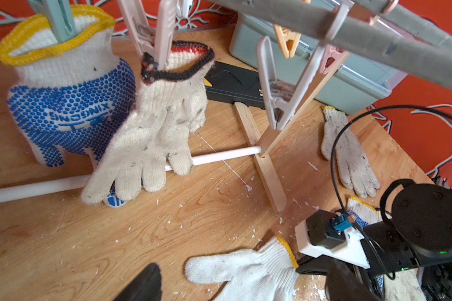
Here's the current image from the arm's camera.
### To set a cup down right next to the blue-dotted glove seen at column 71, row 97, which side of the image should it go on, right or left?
left

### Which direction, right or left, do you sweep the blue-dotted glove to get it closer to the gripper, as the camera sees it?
right

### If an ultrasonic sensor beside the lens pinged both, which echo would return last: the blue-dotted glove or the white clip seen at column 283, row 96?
the blue-dotted glove

